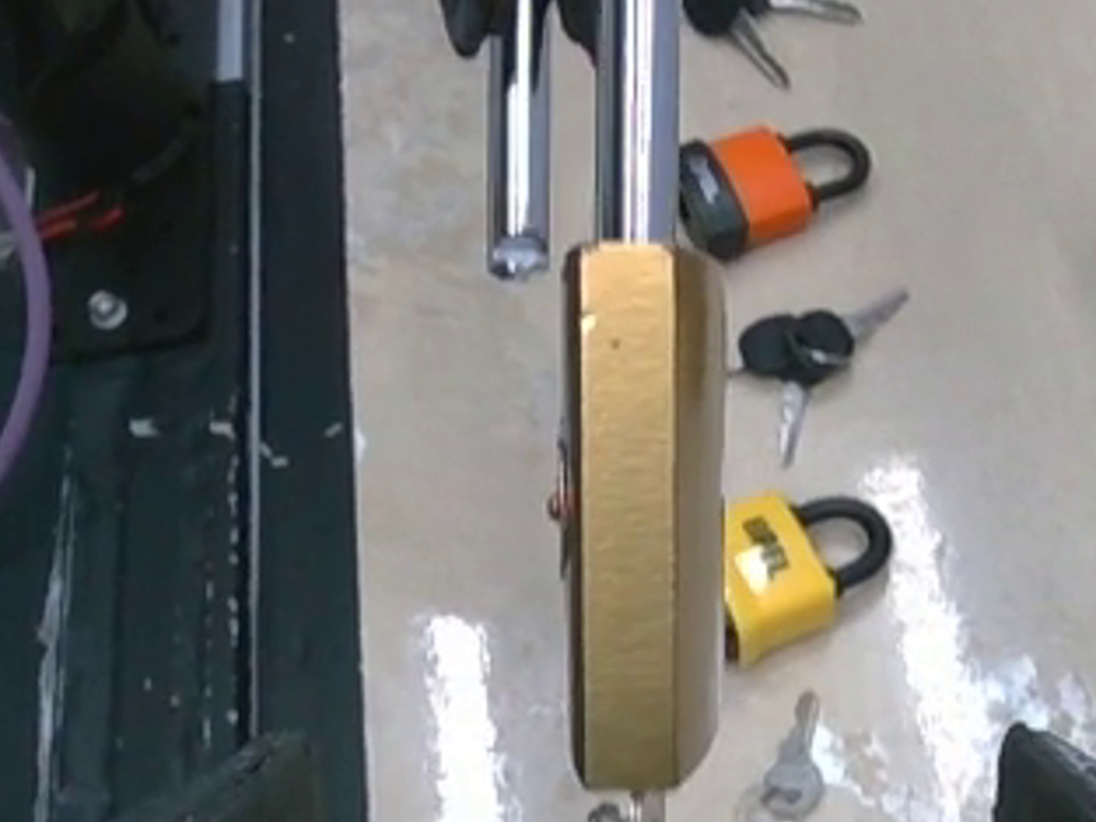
Input: Need to know how long the brass padlock located at [649, 505] is before moving on. No need to be exact. Tell me briefly.
Output: Looks like 50 millimeters.
